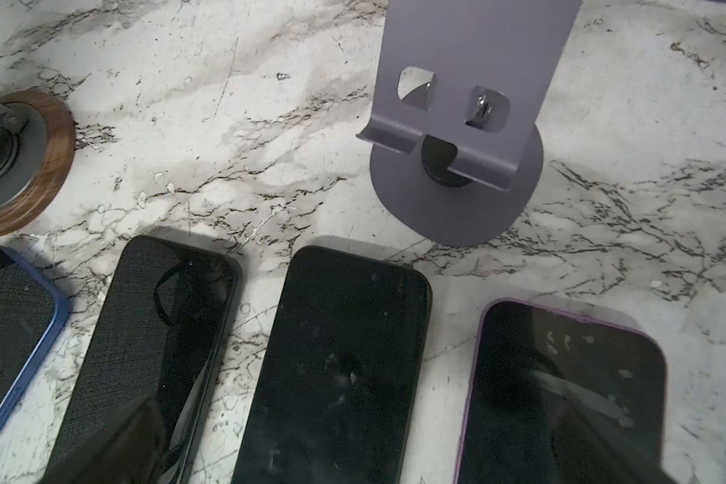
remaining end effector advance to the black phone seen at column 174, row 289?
Something like 106 mm.

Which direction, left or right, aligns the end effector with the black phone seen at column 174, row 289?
My answer: left.

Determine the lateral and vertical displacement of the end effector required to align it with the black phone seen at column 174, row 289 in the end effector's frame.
Go 100 mm to the left and 48 mm down.

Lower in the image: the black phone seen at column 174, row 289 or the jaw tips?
In the image, the jaw tips appear lower than the black phone seen at column 174, row 289.

